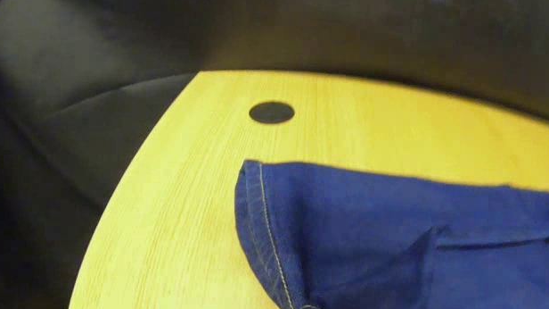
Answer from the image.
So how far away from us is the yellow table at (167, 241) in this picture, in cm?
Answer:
19.5 cm, roughly.
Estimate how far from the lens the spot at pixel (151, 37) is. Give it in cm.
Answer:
The spot at pixel (151, 37) sits about 34.7 cm away.
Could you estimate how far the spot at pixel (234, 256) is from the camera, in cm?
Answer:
About 18.5 cm.
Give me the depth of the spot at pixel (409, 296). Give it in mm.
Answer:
It's about 145 mm away.
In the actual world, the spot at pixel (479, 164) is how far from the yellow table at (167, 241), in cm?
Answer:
Roughly 33.3 cm.
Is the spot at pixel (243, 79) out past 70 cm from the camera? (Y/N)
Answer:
N
